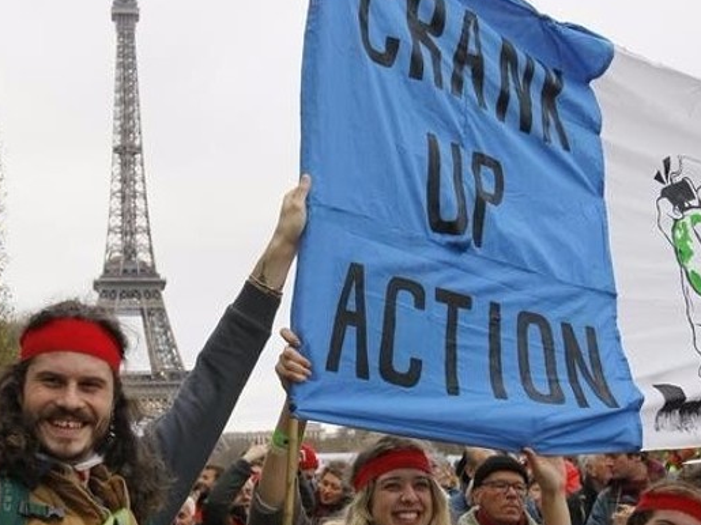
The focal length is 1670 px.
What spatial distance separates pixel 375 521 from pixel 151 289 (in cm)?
7503

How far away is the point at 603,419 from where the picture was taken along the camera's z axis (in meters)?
5.02

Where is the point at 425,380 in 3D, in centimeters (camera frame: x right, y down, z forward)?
(20, 31, 441)

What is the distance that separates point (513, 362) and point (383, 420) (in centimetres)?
69

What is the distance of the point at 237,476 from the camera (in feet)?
24.8

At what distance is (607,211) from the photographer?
5.67 meters

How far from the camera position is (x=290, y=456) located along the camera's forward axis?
13.3 ft

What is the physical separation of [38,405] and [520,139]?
2.20 meters

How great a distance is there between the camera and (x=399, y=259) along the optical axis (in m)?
4.45

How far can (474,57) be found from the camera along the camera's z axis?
508cm

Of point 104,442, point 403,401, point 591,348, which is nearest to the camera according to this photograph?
point 104,442

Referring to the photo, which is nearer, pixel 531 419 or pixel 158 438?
pixel 158 438

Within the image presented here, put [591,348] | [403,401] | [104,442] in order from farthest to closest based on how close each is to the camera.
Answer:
[591,348] → [403,401] → [104,442]

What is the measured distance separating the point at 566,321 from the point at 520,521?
6.72 feet

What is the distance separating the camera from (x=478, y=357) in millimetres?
4633

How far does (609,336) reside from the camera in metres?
5.34

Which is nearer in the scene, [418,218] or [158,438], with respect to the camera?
[158,438]

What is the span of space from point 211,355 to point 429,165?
1.05 metres

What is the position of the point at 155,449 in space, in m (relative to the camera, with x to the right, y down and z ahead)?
(-0.44, 0.42, 3.74)

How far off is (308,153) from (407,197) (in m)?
0.45

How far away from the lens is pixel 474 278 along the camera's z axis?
4.74 m

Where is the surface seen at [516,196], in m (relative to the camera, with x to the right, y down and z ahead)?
(0.50, -0.20, 5.08)

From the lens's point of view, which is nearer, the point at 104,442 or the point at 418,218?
the point at 104,442
